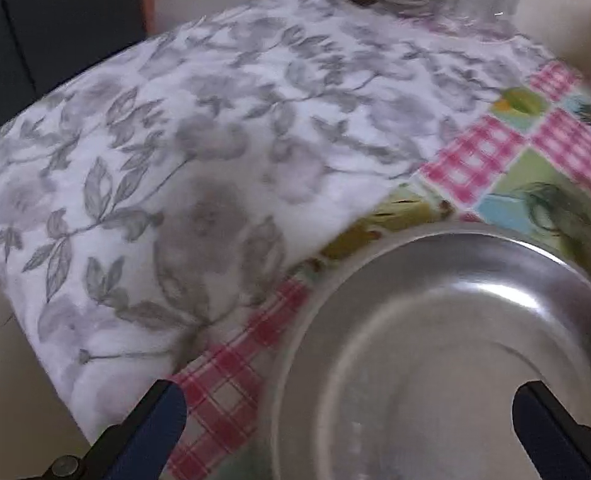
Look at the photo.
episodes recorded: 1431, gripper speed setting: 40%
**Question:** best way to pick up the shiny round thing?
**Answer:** Grip it by the raised rim and keep it level, since the smooth metal could slip.

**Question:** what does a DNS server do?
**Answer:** It translates domain names into IP addresses so computers can find each other.

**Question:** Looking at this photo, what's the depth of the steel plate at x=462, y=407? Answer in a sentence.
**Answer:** It's roughly 17.7cm from the lens.

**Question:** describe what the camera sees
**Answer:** A shiny round metal dish sits on a pink-checked, multicoloured patterned piece over a grey and white floral cloth, with dark gripper tips at the bottom edge.

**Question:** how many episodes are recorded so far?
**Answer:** 1431 episodes have been recorded.

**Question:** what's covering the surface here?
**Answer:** A white cloth with a grey floral print, with a colourful patchwork-style piece that has pink checks on top.

